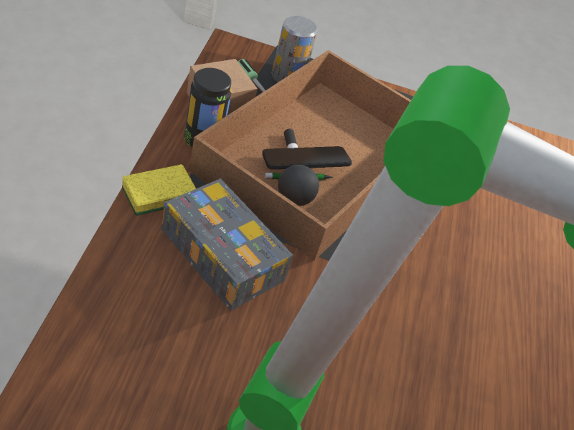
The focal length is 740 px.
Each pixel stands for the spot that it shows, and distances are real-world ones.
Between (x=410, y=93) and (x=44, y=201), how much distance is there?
119.8cm

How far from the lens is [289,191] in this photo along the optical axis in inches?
45.81

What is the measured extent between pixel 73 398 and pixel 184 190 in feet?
1.22

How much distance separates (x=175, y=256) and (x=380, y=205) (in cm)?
58.3

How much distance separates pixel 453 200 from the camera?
20.05 inches

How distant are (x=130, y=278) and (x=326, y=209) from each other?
0.35 meters

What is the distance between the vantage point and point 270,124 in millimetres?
1332

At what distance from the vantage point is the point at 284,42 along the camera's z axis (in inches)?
53.41

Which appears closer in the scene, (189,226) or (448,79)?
(448,79)

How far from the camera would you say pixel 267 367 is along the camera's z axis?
793 millimetres

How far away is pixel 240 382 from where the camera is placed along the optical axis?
97.2 centimetres

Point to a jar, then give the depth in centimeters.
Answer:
[206, 101], 116.8 centimeters

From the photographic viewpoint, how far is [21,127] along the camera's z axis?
235.6 cm

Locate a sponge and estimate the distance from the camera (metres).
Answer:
[156, 188], 1.140 metres

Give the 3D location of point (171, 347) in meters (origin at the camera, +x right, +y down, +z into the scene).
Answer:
(-0.154, 0.177, 0.986)

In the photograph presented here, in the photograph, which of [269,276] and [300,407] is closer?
[300,407]

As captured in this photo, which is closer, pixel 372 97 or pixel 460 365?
pixel 460 365

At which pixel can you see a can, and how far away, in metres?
(294, 46), 1.349 metres

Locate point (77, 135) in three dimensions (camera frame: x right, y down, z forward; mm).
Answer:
(-677, -256, 2383)

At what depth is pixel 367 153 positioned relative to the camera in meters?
1.33

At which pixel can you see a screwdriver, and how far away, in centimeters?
(251, 74), 138.8 centimeters
